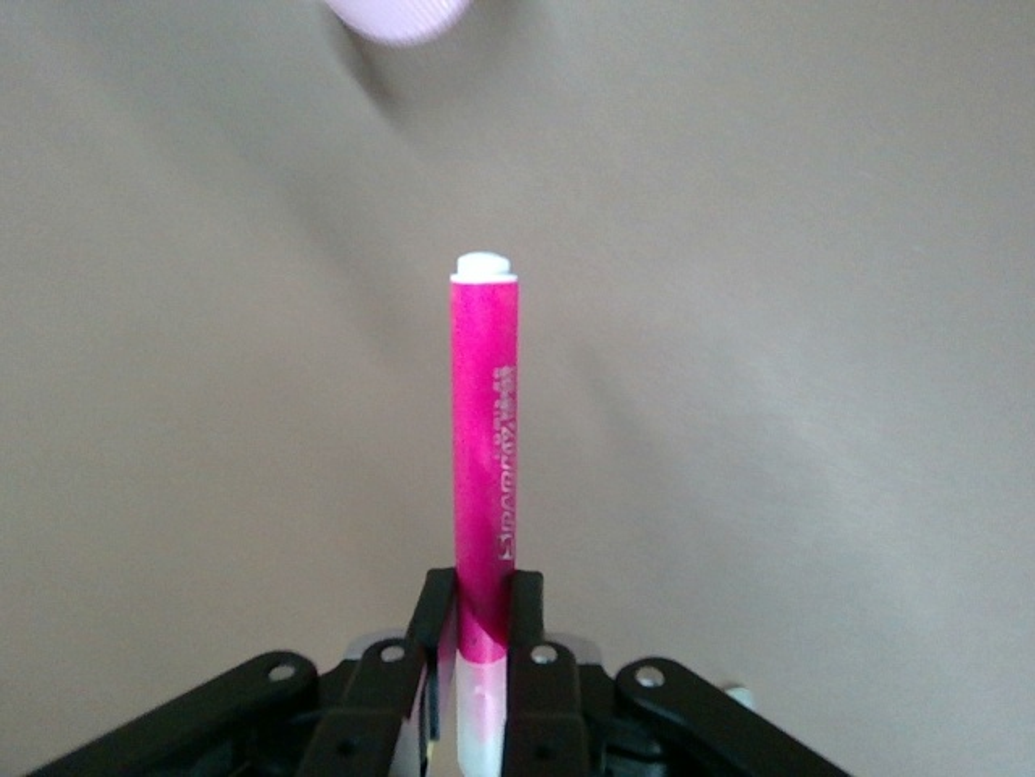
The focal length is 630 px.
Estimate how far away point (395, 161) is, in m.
0.312
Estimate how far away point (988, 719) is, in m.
0.395
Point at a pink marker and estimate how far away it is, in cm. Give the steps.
Location: (482, 284)
Edge pixels: (455, 514), (515, 514)
Span in pixels = 515 - 455 = 60 px
Real span ≈ 1.3 cm
Depth = focal length × real span / span in pixels = 630 × 1.3 / 60 = 13.7 cm
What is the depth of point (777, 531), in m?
0.363
